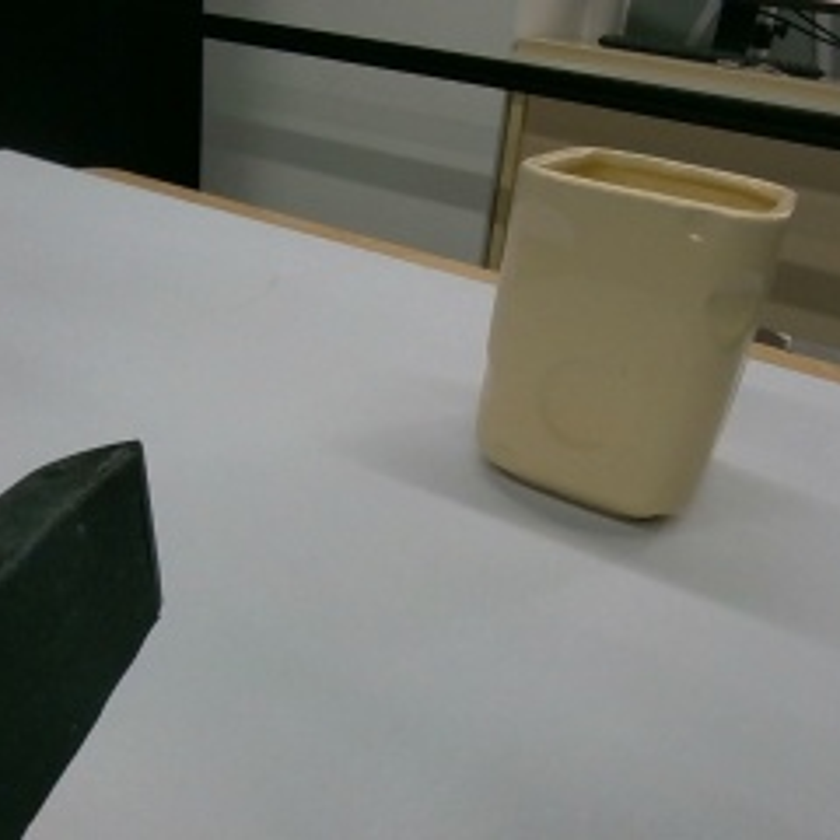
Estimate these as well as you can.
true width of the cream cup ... 7.8 cm
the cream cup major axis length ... 13.1 cm
